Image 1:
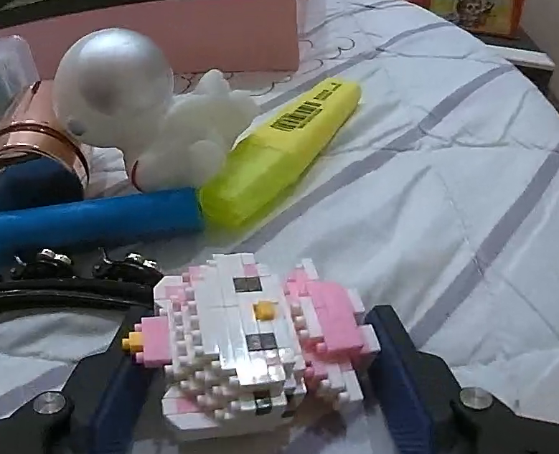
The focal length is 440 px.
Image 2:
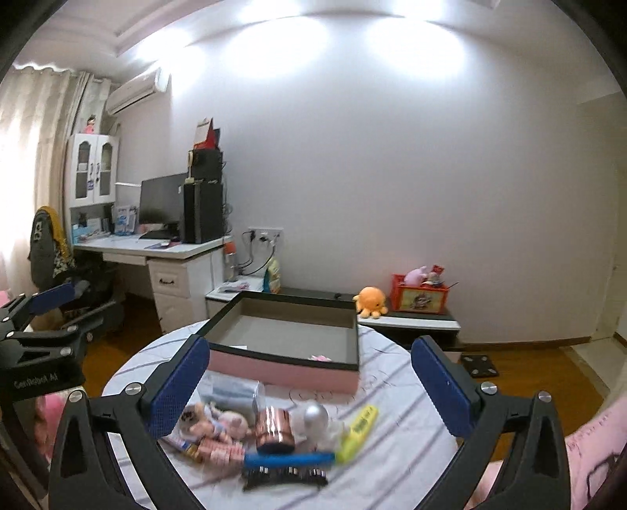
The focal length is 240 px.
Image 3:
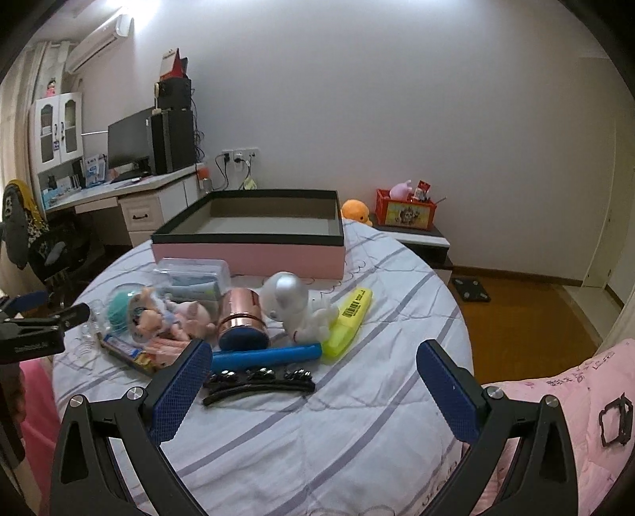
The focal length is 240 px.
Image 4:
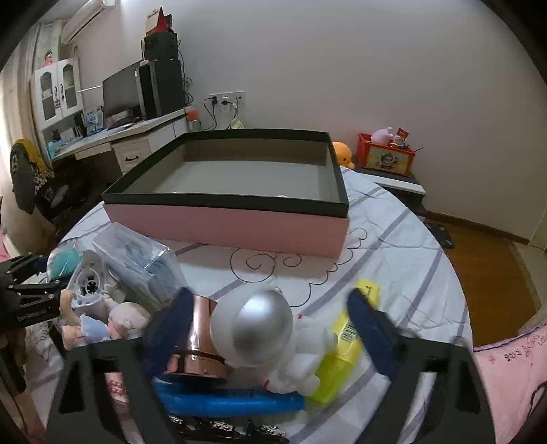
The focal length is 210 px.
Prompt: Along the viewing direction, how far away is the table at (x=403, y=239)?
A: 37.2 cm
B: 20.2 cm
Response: B

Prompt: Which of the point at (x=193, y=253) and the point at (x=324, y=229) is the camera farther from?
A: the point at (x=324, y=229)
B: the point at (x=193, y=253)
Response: B

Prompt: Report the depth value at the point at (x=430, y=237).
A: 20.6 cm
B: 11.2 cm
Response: A

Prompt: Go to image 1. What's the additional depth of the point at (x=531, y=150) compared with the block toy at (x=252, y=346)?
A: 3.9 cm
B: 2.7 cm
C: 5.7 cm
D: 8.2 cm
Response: D

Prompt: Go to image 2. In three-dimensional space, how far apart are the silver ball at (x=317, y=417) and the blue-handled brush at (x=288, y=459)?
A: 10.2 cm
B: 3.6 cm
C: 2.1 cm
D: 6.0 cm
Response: D

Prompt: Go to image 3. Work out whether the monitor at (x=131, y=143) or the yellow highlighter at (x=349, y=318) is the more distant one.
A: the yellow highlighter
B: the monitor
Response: B

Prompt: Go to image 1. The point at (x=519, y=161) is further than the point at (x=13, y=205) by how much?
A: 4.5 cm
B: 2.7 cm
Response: B

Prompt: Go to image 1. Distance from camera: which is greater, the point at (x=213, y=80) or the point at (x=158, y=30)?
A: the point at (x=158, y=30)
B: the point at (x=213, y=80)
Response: A

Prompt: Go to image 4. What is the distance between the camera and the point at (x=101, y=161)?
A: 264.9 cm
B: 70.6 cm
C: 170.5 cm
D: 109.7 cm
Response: C

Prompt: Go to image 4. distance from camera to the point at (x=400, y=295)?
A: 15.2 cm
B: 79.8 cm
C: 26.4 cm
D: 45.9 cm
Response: A

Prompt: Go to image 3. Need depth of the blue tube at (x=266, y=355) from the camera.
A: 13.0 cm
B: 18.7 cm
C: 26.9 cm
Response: B

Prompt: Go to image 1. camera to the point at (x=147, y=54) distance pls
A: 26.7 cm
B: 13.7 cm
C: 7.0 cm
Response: B

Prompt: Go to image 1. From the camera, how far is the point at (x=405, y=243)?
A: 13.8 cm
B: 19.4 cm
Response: A

